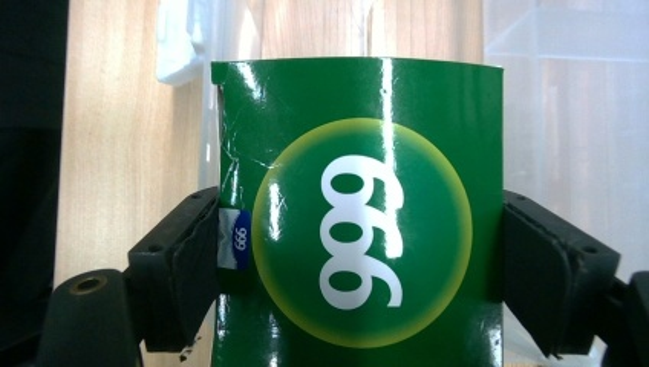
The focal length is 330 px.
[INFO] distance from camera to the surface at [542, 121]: 249 mm.
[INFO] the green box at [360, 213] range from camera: 77 mm.
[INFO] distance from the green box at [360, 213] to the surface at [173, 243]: 40 mm.
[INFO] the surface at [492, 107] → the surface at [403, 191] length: 30 mm.
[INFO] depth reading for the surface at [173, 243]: 66 mm.
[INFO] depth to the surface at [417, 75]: 76 mm.
